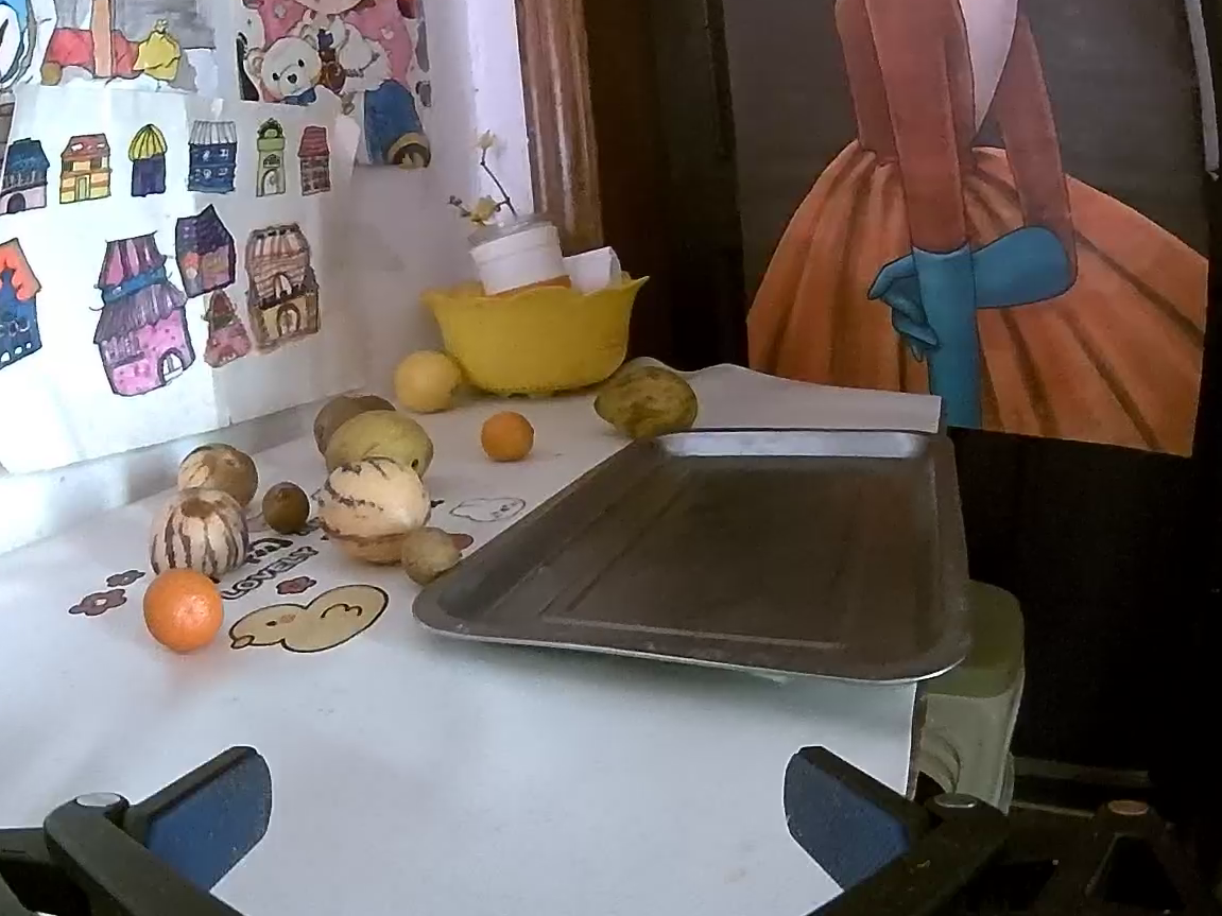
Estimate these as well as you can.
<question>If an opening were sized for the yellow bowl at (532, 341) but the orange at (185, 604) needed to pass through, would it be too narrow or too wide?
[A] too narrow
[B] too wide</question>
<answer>B</answer>
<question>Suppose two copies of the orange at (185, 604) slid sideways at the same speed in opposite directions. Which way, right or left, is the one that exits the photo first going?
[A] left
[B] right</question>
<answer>A</answer>
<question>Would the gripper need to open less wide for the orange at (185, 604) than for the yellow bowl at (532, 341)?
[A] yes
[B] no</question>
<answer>A</answer>
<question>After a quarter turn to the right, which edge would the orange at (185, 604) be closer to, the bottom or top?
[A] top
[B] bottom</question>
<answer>A</answer>
